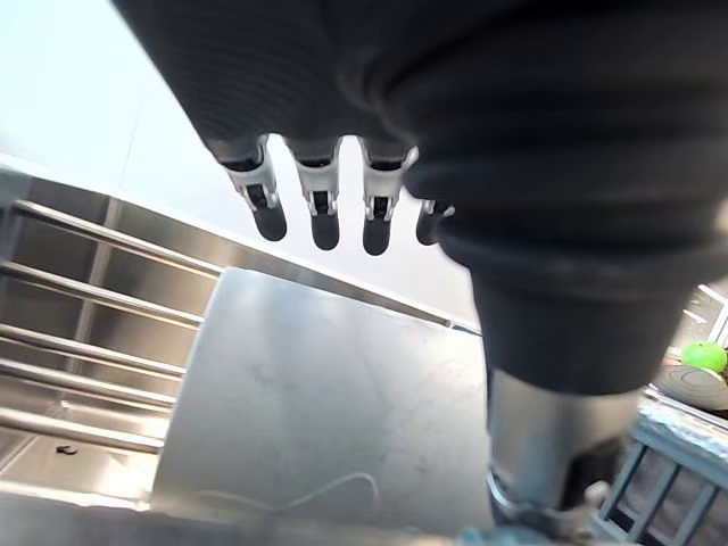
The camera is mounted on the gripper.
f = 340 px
the surface at (321, 294) farther than the surface at (424, 89) by ... 82 millimetres
the surface at (554, 414) distance from lens ... 66 millimetres
distance camera to the surface at (200, 504) ... 103 millimetres
the surface at (321, 34) z-depth ... 60 millimetres
the surface at (123, 520) depth estimate ... 117 millimetres
the surface at (569, 506) depth (from camera) ... 77 millimetres
3D distance between the surface at (321, 34) and the surface at (424, 89) ... 20 millimetres
